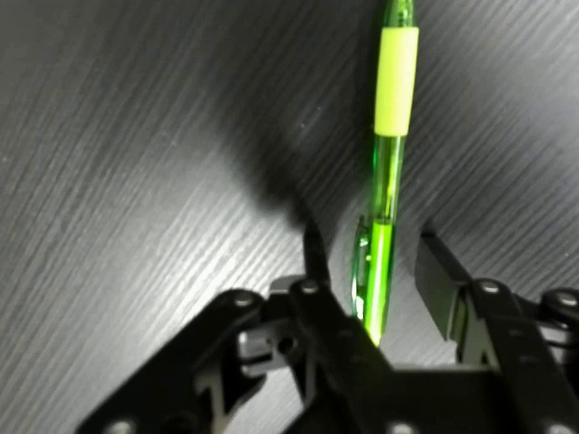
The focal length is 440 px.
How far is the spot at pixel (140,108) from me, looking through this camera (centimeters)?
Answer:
14.8 cm.
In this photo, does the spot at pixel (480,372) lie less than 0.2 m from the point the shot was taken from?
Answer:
Yes.
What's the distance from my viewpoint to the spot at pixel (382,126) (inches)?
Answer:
5.6 in.
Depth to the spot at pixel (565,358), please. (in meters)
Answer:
0.117 m.
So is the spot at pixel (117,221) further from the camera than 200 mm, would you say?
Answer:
No.
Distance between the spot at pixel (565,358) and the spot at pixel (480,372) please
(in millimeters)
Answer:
39 mm.
